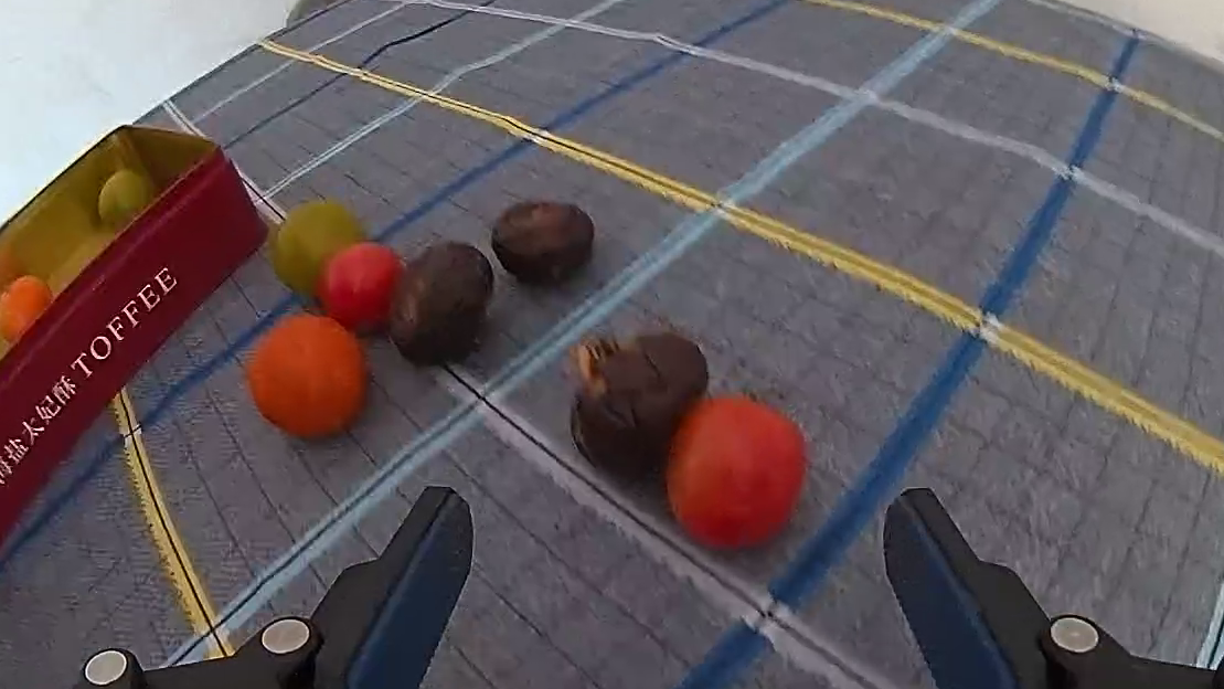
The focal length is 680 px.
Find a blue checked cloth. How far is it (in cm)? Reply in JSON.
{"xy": [1012, 254], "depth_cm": 21.5}
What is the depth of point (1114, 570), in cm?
13.5
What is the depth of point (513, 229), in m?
0.218
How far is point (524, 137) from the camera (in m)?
0.302
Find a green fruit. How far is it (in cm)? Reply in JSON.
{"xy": [314, 243], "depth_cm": 21.8}
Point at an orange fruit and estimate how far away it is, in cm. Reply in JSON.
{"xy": [308, 375], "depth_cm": 17.6}
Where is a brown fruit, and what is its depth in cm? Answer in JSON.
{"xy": [637, 398], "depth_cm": 15.3}
